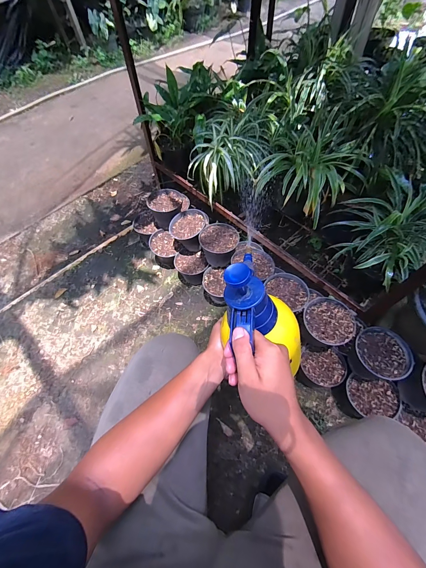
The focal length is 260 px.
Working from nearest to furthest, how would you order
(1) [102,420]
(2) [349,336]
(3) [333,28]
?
(1) [102,420]
(2) [349,336]
(3) [333,28]

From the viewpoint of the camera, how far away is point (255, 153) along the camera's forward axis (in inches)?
33.37

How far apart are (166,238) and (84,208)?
1.746 ft

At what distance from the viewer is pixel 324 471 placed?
265 mm

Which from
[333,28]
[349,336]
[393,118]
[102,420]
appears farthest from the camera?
[333,28]

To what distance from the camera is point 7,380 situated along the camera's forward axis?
0.803 meters

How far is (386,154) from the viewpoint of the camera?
76.4cm

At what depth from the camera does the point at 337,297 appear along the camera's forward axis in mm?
768

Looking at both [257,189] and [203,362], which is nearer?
[203,362]

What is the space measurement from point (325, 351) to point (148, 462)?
1.807 feet

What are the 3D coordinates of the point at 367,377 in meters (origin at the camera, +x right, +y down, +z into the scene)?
(0.412, 0.251, 0.690)

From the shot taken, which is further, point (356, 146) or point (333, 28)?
point (333, 28)

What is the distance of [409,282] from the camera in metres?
0.572

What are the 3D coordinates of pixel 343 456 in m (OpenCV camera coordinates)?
(0.176, 0.233, 0.349)

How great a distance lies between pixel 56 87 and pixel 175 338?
2324 millimetres

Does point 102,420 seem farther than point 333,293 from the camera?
No

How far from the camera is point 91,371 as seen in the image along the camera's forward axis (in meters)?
0.804

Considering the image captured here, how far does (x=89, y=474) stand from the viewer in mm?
329

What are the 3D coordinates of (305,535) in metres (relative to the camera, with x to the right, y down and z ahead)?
(0.115, 0.314, 0.323)

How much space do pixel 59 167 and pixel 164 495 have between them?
1534 mm

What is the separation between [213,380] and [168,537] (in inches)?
8.43

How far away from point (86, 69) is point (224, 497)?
2691 mm

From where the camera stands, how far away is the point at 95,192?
4.104 feet
